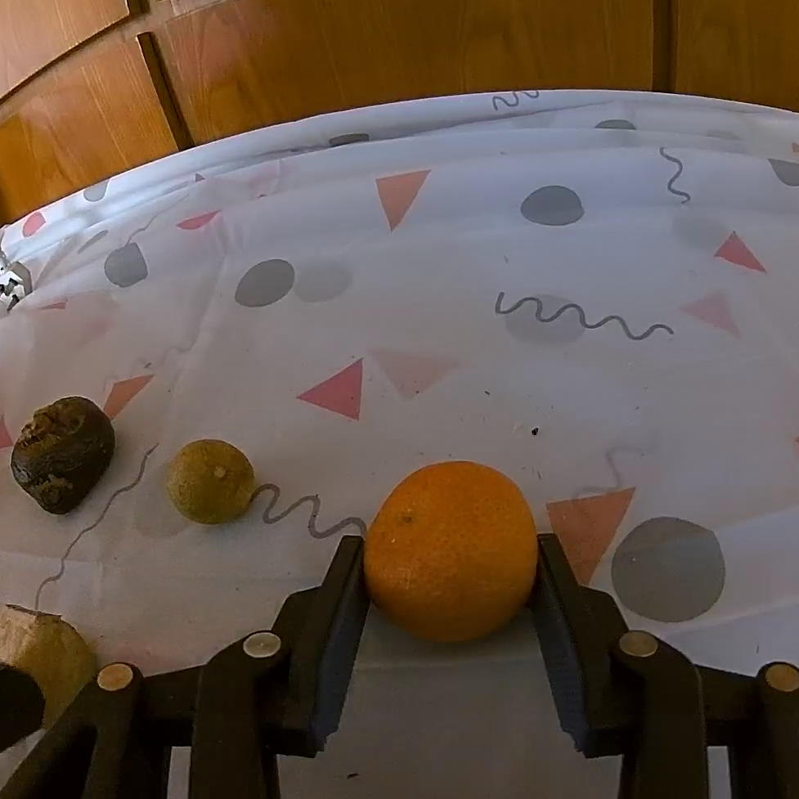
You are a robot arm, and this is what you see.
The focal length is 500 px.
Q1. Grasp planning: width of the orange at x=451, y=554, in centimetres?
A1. 3.6 cm

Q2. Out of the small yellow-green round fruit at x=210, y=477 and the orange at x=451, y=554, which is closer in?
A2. the orange

